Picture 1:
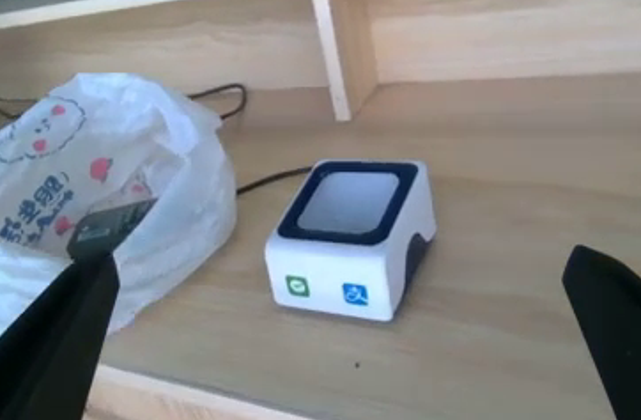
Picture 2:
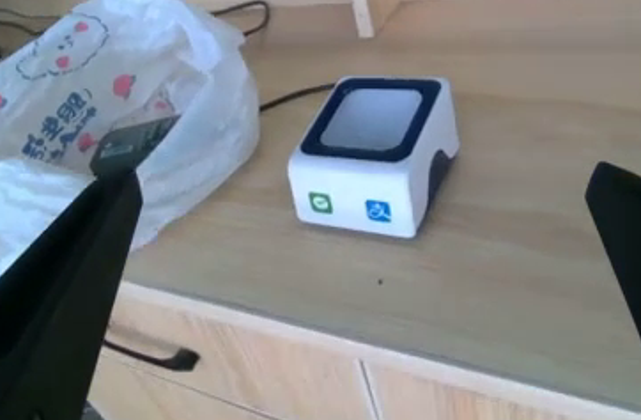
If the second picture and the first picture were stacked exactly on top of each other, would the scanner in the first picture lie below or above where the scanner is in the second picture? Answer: below
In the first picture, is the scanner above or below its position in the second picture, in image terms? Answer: below
